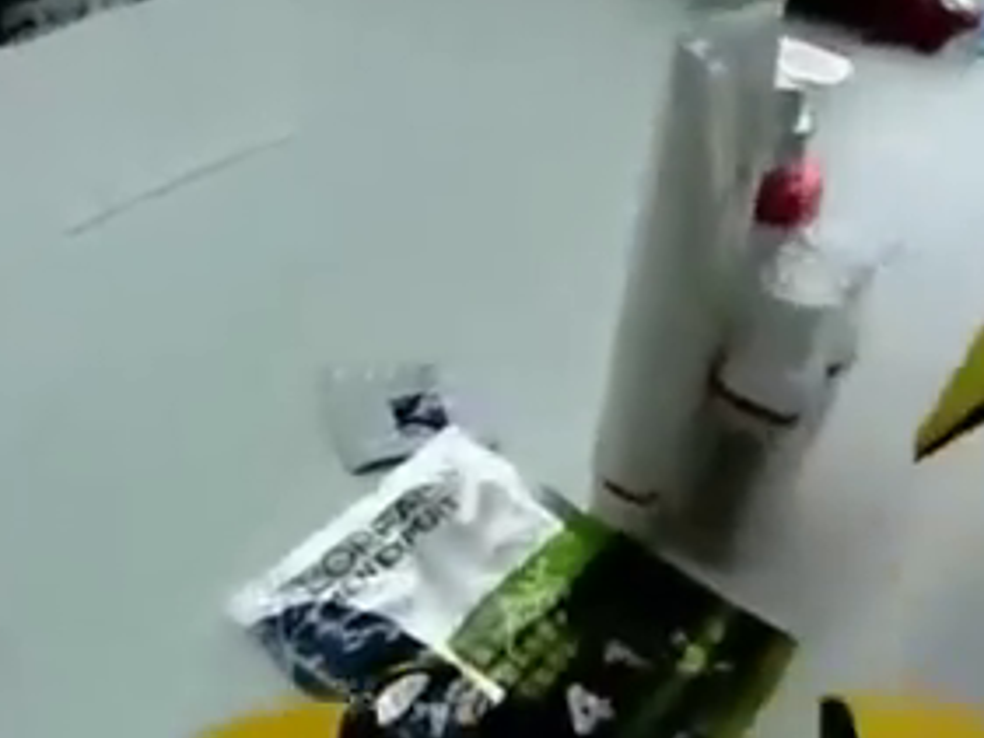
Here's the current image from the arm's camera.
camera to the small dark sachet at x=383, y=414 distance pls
30.3 centimeters
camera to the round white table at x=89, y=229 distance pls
38.9 centimeters
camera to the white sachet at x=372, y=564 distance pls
24.8 centimeters
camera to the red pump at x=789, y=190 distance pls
21.5 centimeters
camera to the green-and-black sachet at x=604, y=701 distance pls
21.8 centimeters
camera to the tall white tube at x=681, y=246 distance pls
18.0 centimeters
